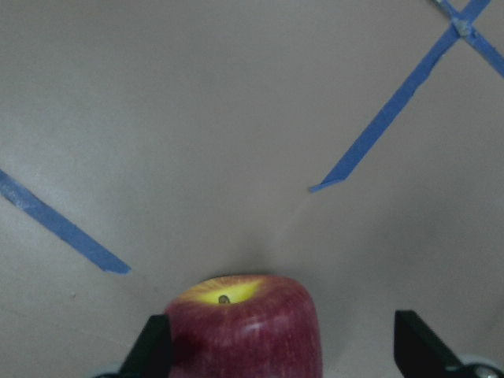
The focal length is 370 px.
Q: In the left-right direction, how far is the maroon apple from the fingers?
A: left by 1.7 cm
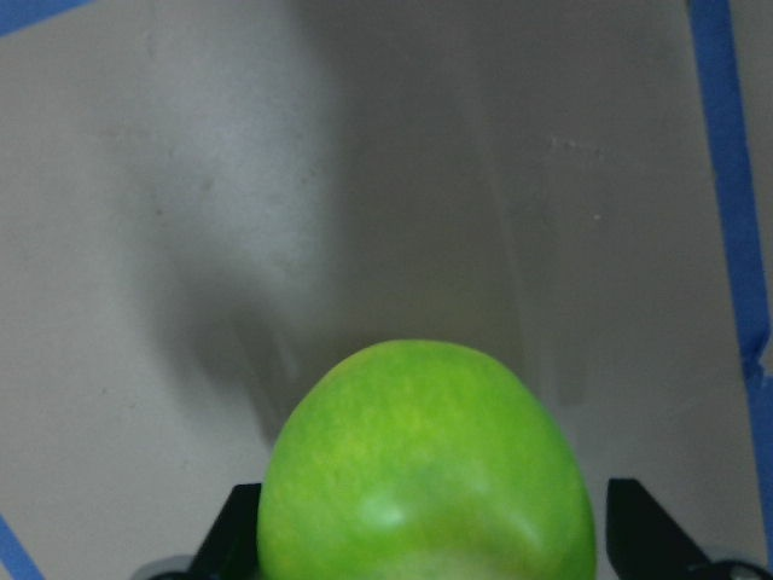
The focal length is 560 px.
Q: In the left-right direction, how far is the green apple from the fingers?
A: left by 0.6 cm
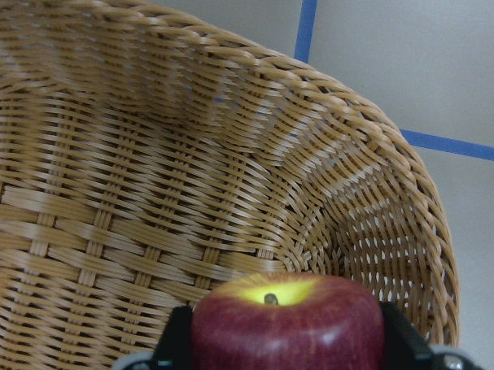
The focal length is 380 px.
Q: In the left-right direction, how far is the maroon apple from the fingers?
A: left by 0.8 cm
